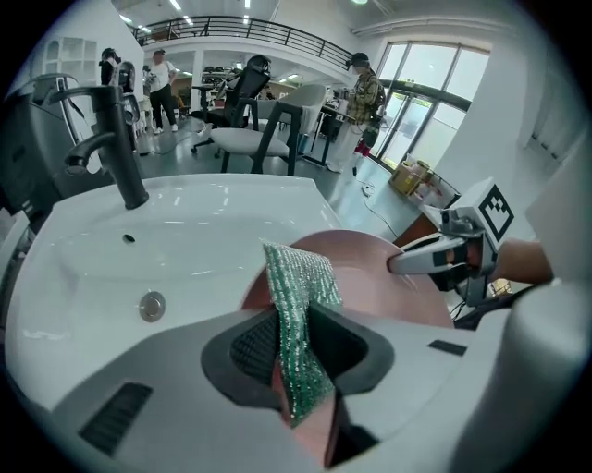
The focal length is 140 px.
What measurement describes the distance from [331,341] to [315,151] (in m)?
2.552

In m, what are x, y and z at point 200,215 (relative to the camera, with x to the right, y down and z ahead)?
(-0.141, -0.029, 0.184)

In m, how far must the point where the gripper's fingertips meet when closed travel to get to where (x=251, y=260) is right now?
0.088

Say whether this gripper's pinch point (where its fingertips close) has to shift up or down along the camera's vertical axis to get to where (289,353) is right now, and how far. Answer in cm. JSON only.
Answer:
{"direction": "down", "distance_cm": 4.1}

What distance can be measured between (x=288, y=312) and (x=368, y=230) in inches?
52.11

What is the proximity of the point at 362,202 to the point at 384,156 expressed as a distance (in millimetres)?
3203

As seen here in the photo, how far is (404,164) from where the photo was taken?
91.88 inches

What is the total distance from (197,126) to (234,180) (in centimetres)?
308.8

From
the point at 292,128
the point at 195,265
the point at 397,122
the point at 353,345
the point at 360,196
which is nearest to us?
the point at 353,345

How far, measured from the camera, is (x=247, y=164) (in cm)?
132.8

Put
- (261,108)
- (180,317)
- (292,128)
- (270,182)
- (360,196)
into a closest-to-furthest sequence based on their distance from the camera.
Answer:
(180,317)
(270,182)
(292,128)
(261,108)
(360,196)

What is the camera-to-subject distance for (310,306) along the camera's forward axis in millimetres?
100

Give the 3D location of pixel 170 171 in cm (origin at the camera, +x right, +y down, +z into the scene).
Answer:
(-123.7, -64.1, 104.4)

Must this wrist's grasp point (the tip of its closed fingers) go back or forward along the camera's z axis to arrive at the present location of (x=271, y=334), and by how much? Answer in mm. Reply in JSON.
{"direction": "back", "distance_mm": 25}

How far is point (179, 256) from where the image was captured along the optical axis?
14.4 cm

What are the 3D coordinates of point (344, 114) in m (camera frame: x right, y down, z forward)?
(0.581, -1.412, 1.261)

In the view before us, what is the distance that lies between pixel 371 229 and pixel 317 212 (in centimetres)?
120.3

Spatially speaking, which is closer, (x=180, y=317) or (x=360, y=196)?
(x=180, y=317)

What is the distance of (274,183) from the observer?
27.2cm

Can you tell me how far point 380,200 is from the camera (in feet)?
5.573

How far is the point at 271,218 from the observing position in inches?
8.51

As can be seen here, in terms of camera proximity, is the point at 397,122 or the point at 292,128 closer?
the point at 292,128

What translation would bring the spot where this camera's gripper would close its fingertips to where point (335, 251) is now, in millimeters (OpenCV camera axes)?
(42, -33, 57)

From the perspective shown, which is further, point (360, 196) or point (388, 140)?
point (388, 140)

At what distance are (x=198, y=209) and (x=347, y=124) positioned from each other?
1.989 metres

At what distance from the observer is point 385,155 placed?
3294mm

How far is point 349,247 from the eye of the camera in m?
0.169
